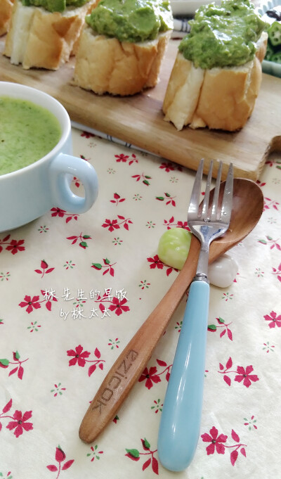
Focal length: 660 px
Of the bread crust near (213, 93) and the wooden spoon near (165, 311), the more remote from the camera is the bread crust.
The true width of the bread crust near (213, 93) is 7 cm.
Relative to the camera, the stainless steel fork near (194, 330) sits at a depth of 34 cm.
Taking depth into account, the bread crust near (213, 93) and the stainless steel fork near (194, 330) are 23 cm apart.
